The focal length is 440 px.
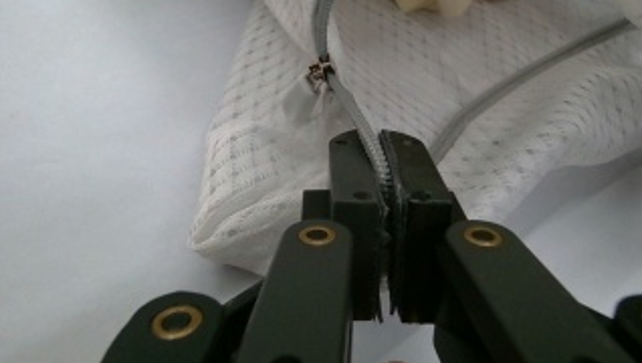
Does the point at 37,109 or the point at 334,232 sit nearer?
the point at 334,232

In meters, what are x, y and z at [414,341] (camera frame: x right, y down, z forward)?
(0.024, 0.041, 0.114)

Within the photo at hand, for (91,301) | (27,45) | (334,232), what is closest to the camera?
(334,232)

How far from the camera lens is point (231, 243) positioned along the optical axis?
0.10m

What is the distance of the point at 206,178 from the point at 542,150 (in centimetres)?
10.4

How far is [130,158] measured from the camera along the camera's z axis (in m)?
0.14

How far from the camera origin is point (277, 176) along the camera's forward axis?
0.388ft

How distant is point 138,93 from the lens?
15.0 cm

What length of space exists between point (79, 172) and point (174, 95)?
4.0 cm

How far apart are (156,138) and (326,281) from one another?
3.84 inches

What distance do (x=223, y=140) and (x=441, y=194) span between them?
7.4 centimetres

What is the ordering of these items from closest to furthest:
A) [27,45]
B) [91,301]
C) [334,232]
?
[334,232] → [91,301] → [27,45]

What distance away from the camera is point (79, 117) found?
0.14 m

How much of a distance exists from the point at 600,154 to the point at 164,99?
0.15 m

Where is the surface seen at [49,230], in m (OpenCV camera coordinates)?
(-0.073, 0.013, 0.120)

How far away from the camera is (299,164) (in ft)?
0.41

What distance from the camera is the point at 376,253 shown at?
0.270ft

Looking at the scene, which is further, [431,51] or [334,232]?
[431,51]

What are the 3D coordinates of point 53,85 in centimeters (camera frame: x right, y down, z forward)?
(-9.0, -3.2, 14.7)

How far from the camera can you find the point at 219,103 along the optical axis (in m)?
0.15

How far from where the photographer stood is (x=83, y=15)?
0.552ft
